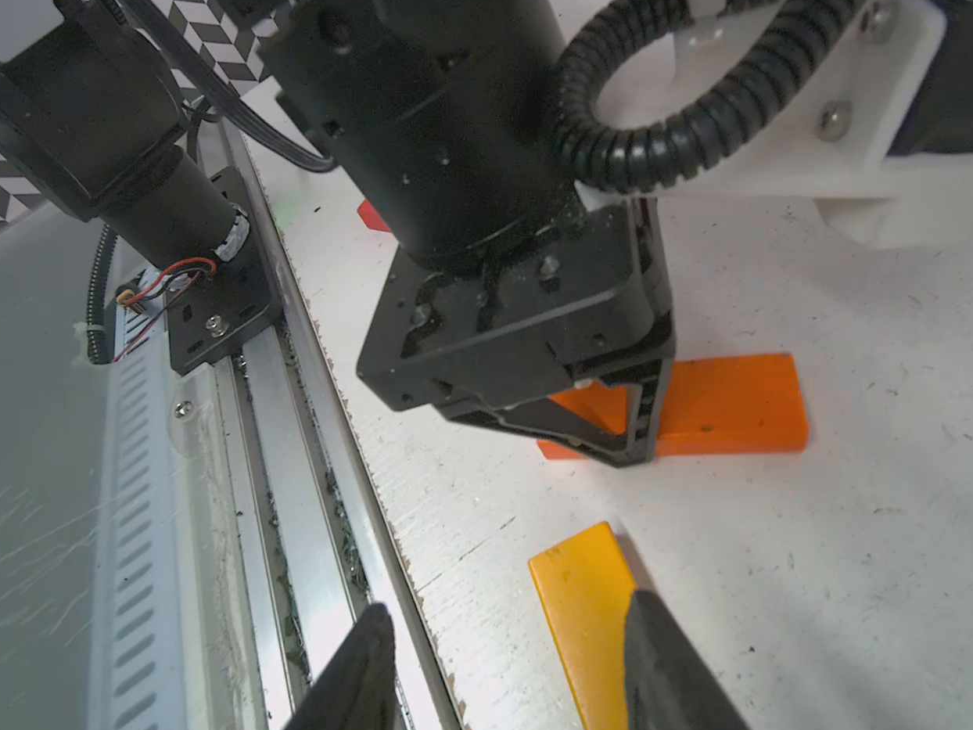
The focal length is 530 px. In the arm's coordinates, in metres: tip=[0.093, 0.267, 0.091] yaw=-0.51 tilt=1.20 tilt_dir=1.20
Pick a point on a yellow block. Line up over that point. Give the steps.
Yellow block: pixel (582, 577)
Spot straight below the gripper: (563, 691)
Error right in the picture ≈ 0.008 m
Error up in the picture ≈ 0.026 m
Picture right, in the arm's axes = (cos(yaw), sin(yaw)) = (cos(-0.51), sin(-0.51)) = (0.873, -0.488)
Picture up, in the arm's axes = (-sin(yaw), cos(yaw)) = (0.488, 0.873)
Move = error right · picture right + error up · picture up = 0.008 · (0.873, -0.488) + 0.026 · (0.488, 0.873) = (0.020, 0.019) m
Goal = tip + move = (0.093, 0.267) + (0.020, 0.019) = (0.113, 0.286) m
Length of the move = √(0.020² + 0.019²) = 0.028 m
Lined up before moving (within 0.02 m)? 0.028 ≥ 0.02, so no
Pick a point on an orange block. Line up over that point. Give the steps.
Orange block: pixel (733, 404)
Spot straight below the gripper: (563, 691)
Error right in the picture ≈ 0.063 m
Error up in the picture ≈ 0.071 m
Picture right, in the arm's axes = (cos(yaw), sin(yaw)) = (cos(-0.51), sin(-0.51)) = (0.873, -0.488)
Picture up, in the arm's axes = (-sin(yaw), cos(yaw)) = (0.488, 0.873)
Move = error right · picture right + error up · picture up = 0.063 · (0.873, -0.488) + 0.071 · (0.488, 0.873) = (0.090, 0.031) m
Goal = tip + move = (0.093, 0.267) + (0.090, 0.031) = (0.183, 0.298) m
Length of the move = √(0.090² + 0.031²) = 0.095 m
Lined up before moving (within 0.02 m)? 0.095 ≥ 0.02, so no
